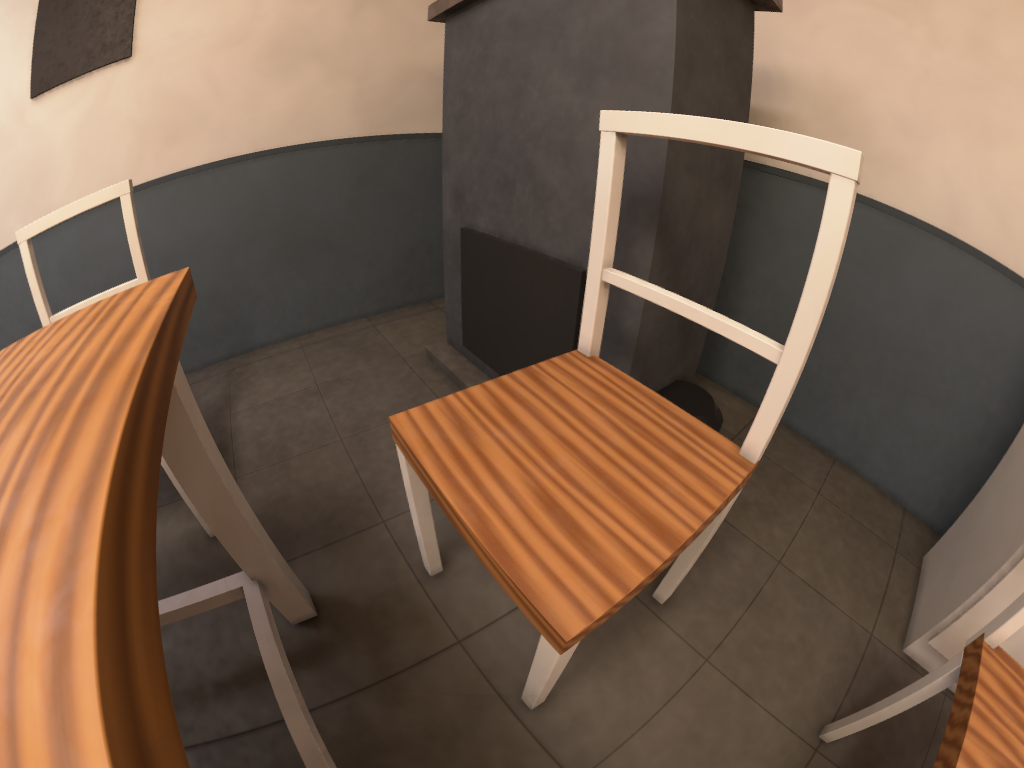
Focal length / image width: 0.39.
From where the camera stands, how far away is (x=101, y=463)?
0.407ft

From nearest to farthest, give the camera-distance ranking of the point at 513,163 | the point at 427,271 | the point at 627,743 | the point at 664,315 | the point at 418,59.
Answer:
the point at 627,743, the point at 664,315, the point at 513,163, the point at 418,59, the point at 427,271

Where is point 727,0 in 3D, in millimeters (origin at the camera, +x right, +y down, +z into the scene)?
(502, -894, 508)

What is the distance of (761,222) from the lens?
4.032 feet

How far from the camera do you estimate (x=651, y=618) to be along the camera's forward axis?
78.1cm

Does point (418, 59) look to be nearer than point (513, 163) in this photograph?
No

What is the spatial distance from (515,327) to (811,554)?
1185 millimetres

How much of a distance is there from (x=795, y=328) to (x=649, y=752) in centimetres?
81.9

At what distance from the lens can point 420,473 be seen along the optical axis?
56.8cm

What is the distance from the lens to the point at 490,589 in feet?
2.799

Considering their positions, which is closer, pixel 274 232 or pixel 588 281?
pixel 588 281

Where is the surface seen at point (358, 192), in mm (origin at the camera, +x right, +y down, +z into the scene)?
(-765, -955, 1715)

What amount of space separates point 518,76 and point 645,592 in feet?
4.575

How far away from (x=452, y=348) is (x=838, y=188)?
1535 millimetres

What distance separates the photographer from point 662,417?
2.139 ft

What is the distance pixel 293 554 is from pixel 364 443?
466 millimetres

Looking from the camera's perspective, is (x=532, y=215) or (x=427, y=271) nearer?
(x=532, y=215)

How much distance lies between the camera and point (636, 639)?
0.738 m

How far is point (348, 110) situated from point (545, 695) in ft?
7.331

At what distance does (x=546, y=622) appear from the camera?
36.2 cm

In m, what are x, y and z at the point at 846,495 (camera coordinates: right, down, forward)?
(1.233, 0.411, 1.052)

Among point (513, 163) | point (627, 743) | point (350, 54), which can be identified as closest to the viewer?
point (627, 743)

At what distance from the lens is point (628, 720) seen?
1.892 feet
